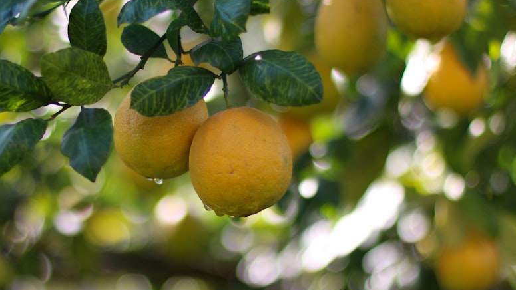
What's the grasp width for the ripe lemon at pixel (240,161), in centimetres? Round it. 7 centimetres.
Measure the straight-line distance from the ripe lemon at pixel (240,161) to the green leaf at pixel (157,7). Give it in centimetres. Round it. 11 centimetres.
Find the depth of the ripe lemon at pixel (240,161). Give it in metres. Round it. 0.63 metres.
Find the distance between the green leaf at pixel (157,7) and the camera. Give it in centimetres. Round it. 62 centimetres.
